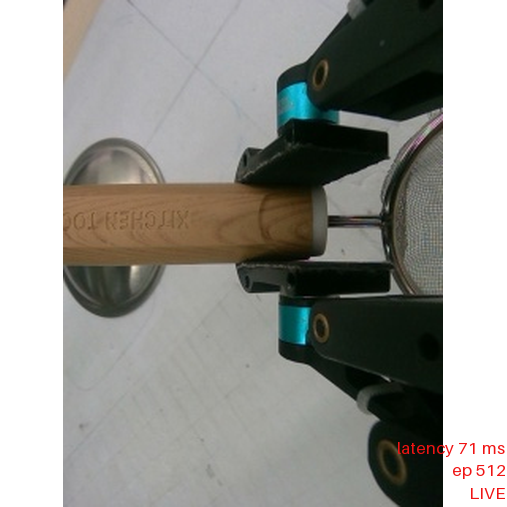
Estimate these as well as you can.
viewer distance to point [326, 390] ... 19.1 cm
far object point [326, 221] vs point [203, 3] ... point [203, 3]
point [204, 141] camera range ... 23.7 cm
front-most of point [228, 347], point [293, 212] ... point [293, 212]
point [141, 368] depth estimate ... 26.8 cm
